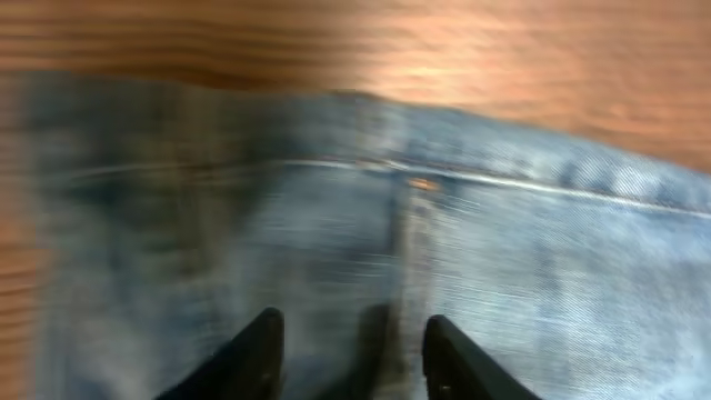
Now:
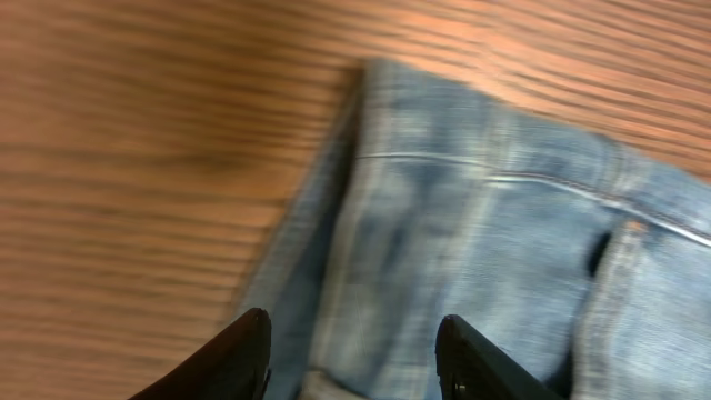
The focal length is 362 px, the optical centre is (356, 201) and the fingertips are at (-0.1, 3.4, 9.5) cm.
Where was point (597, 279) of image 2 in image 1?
[396, 252]
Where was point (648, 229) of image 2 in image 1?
[439, 185]
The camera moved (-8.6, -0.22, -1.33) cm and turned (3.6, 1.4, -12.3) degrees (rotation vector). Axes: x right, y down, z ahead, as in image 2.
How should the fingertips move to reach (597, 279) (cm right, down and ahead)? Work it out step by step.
Same point in image 1: (396, 252)
Lens distortion: small
Corrected for the turn = (396, 252) rotated by (-3.6, -1.4, 12.3) degrees = (373, 282)
Parallax in x = 373 - 597 = -224 px
Pixels from centre = 373 - 356 = 17 px
Depth = (focal length * move right - pixels from centre * move ahead) / parallax = (362 * (-8.6) - 17 * (-1.33)) / (-224) = (-3113.2 - (-22.61)) / (-224) = -3090.59 / (-224) = 13.8 cm
Right of the camera = (x - centre x) * depth / focal length = (597 - 356) * 13.8 / 362 = 9.2 cm
Down from the camera = (y - centre y) * depth / focal length = (279 - 201) * 13.8 / 362 = 3.0 cm
Offset = (right, down, depth) - fingertips = (9.2, 3.0, 13.8) - (-0.1, 3.4, 9.5) = (9.3, -0.4, 4.3) cm
Would the fingertips close on that exact spot? no
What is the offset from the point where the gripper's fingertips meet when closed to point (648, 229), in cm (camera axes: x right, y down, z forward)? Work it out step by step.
Same point in image 1: (439, 185)
Lens distortion: small
Corrected for the turn = (439, 185) rotated by (-3.6, -1.4, 12.3) degrees = (429, 225)
Parallax in x = 429 - 648 = -219 px
Pixels from centre = 429 - 356 = 73 px
Depth = (focal length * move right - pixels from centre * move ahead) / parallax = (362 * (-8.6) - 73 * (-1.33)) / (-219) = (-3113.2 - (-97.09)) / (-219) = -3016.11 / (-219) = 13.8 cm
Right of the camera ≈ 11.3 cm
Down from the camera ≈ 1.1 cm
Offset = (right, down, depth) - fingertips = (11.3, 1.1, 13.8) - (-0.1, 3.4, 9.5) = (11.4, -2.3, 4.3) cm
Would the fingertips close on that exact spot? no
